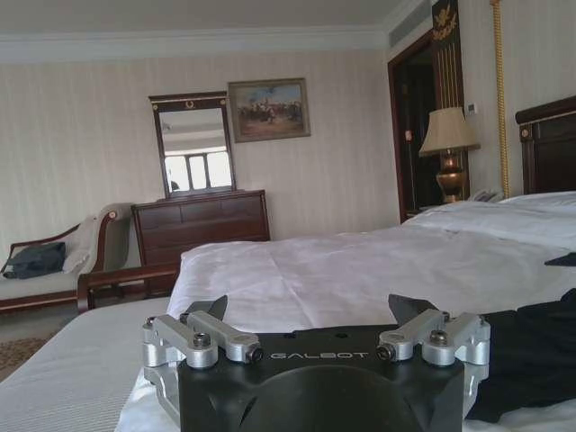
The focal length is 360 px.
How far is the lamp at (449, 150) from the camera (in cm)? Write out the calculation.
Actual size ~ 58.8 cm
Edges: (430, 112), (465, 181)
Apparent size = sqrt((465 - 430)**2 + (181 - 112)**2) = 77 px
Distance from the camera = focal length * actual size / apparent size = 360 * 58.8 / 77 = 274.9 cm
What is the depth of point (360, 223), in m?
3.97
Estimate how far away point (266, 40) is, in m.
3.62
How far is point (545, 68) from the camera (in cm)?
208.9
